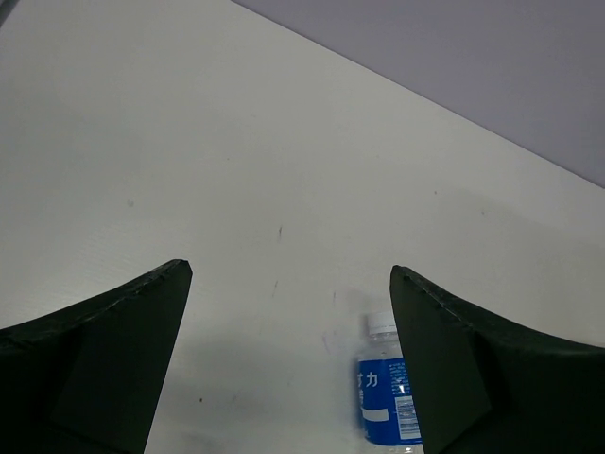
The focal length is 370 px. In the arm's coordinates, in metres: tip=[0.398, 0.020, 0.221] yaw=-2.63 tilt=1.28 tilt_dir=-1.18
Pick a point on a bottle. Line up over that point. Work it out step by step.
Bottle: pixel (389, 420)
Spot straight below the gripper: (204, 326)
Offset right in the image ≈ 0.154 m
Offset up in the image ≈ -0.074 m
Image right, in the arm's axes = (cos(yaw), sin(yaw)) = (cos(-2.63), sin(-2.63)) = (-0.872, -0.490)
Image up, in the arm's axes = (-sin(yaw), cos(yaw)) = (0.490, -0.872)
Move = offset right × image right + offset up × image up = 0.154 × (-0.872, -0.490) + (-0.074) × (0.490, -0.872) = (-0.171, -0.011) m
Goal = tip + move = (0.398, 0.020) + (-0.171, -0.011) = (0.227, 0.009) m
Distance to move = √((-0.171)² + (-0.011)²) = 0.171 m
Lined up before moving (within 0.02 m)? 0.171 ≥ 0.02, so no
